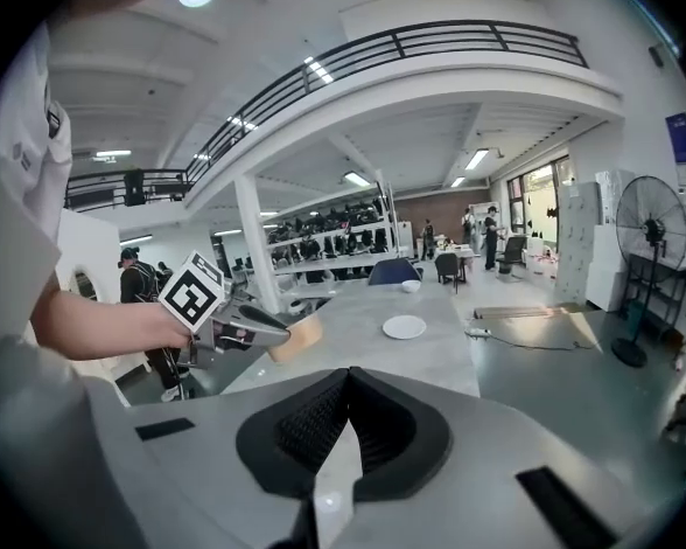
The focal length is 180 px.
the container at pixel [298, 335] camera depth (m): 0.29
the spot at [289, 159] depth value (m): 2.83
distance camera to the spot at [502, 326] (m): 1.36
